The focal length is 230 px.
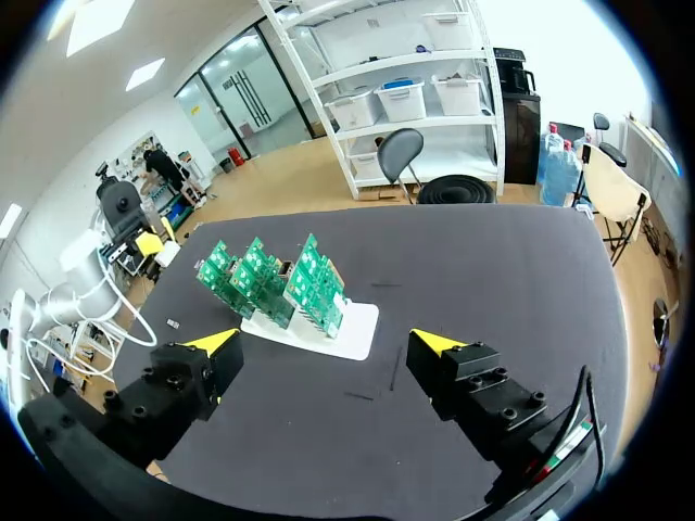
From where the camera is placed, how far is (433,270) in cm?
30.4

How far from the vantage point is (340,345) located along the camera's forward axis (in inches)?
10.93

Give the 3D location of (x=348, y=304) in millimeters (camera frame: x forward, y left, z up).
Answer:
(297, -20, -67)

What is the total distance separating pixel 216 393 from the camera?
6.8 cm

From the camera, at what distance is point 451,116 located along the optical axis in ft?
3.356

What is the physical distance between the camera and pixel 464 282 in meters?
0.271

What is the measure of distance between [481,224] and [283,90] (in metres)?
3.557

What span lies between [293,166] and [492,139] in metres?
2.325

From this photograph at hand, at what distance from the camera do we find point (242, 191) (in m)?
2.947

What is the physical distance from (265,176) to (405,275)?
3.061m

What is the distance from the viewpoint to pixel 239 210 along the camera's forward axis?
2.556 meters

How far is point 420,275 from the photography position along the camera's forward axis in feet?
1.013

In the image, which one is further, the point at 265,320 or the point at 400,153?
the point at 400,153

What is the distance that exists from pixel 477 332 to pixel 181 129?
5.258 metres

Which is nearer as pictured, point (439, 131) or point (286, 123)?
point (439, 131)

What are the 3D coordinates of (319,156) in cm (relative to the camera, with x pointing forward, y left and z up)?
(270.5, 16.8, 121.5)

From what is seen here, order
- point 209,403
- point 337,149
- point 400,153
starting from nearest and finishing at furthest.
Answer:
point 209,403, point 400,153, point 337,149

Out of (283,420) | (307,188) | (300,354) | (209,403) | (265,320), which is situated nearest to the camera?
(209,403)

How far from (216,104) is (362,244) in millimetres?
4467

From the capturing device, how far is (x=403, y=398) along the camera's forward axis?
20.8 cm

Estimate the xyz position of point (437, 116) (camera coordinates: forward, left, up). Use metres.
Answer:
(1.068, -0.608, 0.802)

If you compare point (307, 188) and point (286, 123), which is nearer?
point (307, 188)

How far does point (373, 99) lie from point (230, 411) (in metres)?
1.570
